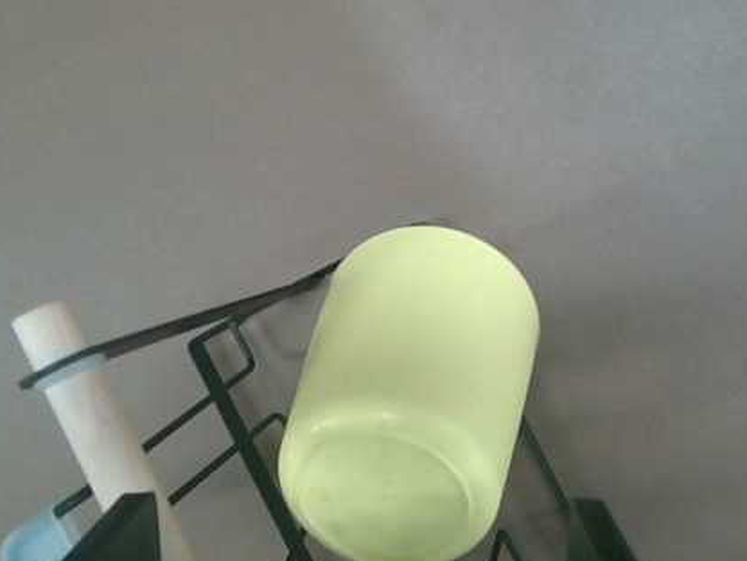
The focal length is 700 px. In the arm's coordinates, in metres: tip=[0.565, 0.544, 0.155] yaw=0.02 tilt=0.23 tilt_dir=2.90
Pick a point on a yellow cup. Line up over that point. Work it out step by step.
Yellow cup: pixel (404, 418)
Where the gripper would land: (381, 495)
Gap right in the image ≈ 0.007 m
Gap up in the image ≈ 0.022 m
Image right, in the arm's axes = (cos(yaw), sin(yaw)) = (cos(0.02), sin(0.02)) = (1.000, 0.020)
Image up, in the arm's axes = (-sin(yaw), cos(yaw)) = (-0.020, 1.000)
Move = gap right * image right + gap up * image up = 0.007 * (1.000, 0.020) + 0.022 * (-0.020, 1.000) = (0.007, 0.022) m
Target = tip + move = (0.565, 0.544) + (0.007, 0.022) = (0.572, 0.566) m
Length of the move = sqrt(0.007^2 + 0.022^2) = 0.023 m
Lined up to begin with (within 0.02 m)? 0.023 >= 0.02, so no
